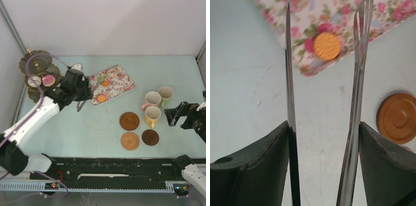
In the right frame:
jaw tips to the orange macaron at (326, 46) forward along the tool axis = 20 cm.
